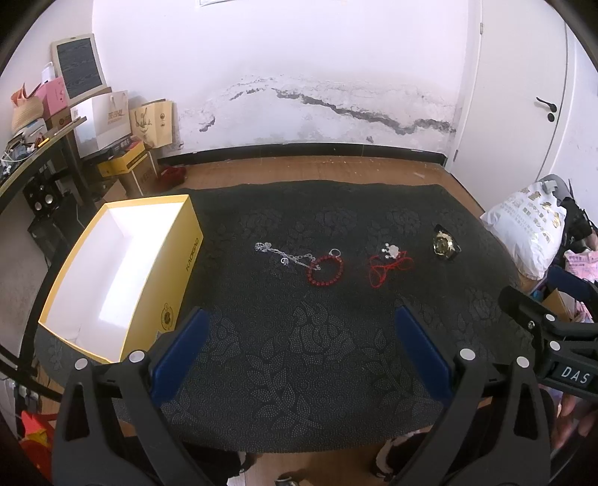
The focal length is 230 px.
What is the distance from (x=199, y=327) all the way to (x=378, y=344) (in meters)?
0.279

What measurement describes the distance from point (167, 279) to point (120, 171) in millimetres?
1228

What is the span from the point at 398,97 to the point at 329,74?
0.545m

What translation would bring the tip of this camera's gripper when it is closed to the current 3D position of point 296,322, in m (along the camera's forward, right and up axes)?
(0.196, -0.006, -0.085)

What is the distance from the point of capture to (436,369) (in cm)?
6.8

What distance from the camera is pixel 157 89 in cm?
112.1

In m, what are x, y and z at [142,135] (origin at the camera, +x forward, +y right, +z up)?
(1.210, -1.128, 0.766)

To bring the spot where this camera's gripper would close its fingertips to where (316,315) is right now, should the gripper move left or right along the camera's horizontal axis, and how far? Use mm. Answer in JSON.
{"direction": "right", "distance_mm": 25}

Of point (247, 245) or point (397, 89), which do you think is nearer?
point (247, 245)

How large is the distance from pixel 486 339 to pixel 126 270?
71.0cm

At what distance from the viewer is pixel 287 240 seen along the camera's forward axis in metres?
0.444

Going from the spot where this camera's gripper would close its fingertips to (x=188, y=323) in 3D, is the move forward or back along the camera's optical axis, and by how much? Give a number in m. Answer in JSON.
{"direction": "back", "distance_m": 0.036}

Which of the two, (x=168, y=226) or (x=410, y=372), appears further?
(x=168, y=226)

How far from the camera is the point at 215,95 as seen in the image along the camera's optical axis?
49.76 inches

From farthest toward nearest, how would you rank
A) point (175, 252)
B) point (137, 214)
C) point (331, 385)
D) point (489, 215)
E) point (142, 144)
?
1. point (142, 144)
2. point (489, 215)
3. point (137, 214)
4. point (175, 252)
5. point (331, 385)

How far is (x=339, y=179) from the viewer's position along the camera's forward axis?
1447 millimetres

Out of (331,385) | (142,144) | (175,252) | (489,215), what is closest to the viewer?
(331,385)

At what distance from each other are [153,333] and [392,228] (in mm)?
484

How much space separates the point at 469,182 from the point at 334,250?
169.8cm

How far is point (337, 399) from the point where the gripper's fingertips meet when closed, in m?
0.213

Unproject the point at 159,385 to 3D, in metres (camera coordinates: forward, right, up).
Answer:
(0.060, -0.052, -0.053)

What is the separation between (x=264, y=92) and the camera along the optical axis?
130.0 cm

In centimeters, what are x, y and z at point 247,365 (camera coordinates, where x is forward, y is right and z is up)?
(27.8, -7.3, -16.9)

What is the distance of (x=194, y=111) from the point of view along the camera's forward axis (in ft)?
4.336

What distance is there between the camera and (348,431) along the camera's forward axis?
213mm

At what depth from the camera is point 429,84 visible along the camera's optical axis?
1.230 m

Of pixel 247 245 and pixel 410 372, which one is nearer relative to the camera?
pixel 410 372
